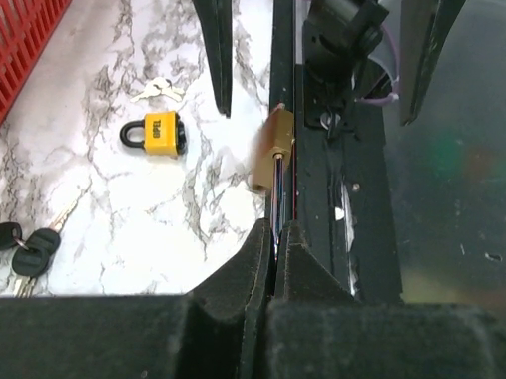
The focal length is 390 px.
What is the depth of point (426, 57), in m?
0.160
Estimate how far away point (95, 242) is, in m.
0.386
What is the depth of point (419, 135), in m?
0.555
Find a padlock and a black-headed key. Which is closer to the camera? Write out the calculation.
Padlock: pixel (164, 129), depth ≈ 43.0 cm
Black-headed key: pixel (1, 236), depth ≈ 34.9 cm
Compare the depths: 34.9 < 43.0
Closer: black-headed key
